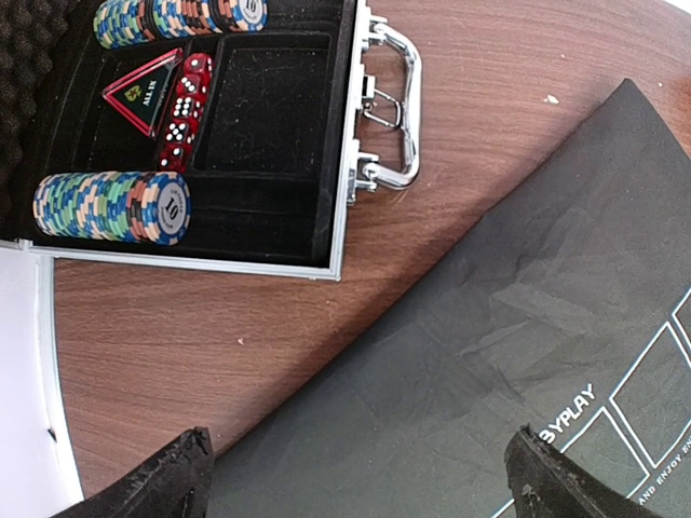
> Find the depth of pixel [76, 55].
Looks like 16.8 cm.
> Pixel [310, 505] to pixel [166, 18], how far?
My estimate is 31.4 cm.
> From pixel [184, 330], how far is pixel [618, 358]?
About 27.1 cm, straight-line.
